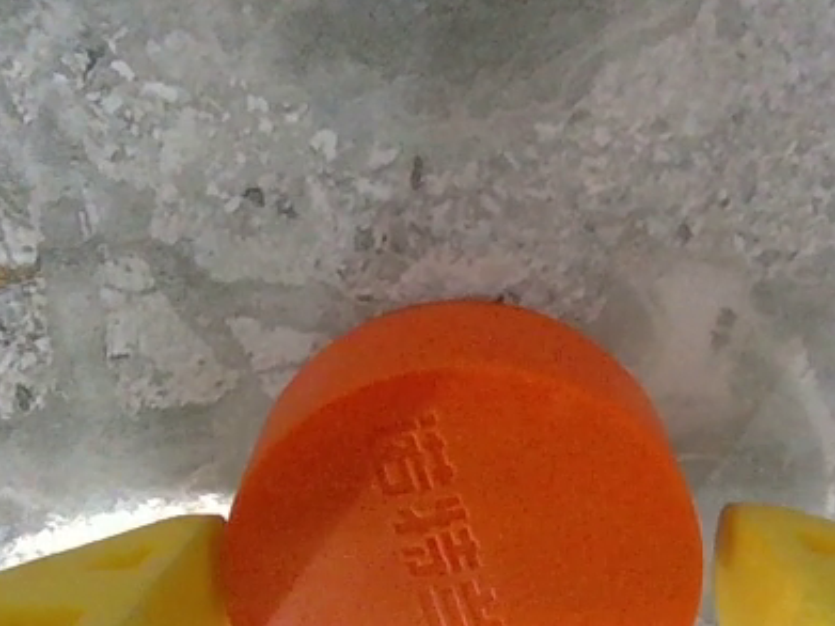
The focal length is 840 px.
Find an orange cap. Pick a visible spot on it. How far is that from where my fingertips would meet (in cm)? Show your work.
Where the fingertips would meet: pixel (475, 549), depth ≈ 9.3 cm
Orange cap: pixel (460, 558), depth ≈ 8.6 cm
Forward = object depth − fingertip depth = 8.6 − 9.3 = -0.7 cm
Right of the fingertips ≈ -0.2 cm
Down from the fingertips ≈ -0.2 cm
Total distance = √(forward² + right² + down²) = √((-0.7)² + (-0.2)² + (-0.2)²) = 0.8 cm
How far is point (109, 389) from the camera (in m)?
0.100
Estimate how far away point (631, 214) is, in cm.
9.5
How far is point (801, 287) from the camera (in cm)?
9.7
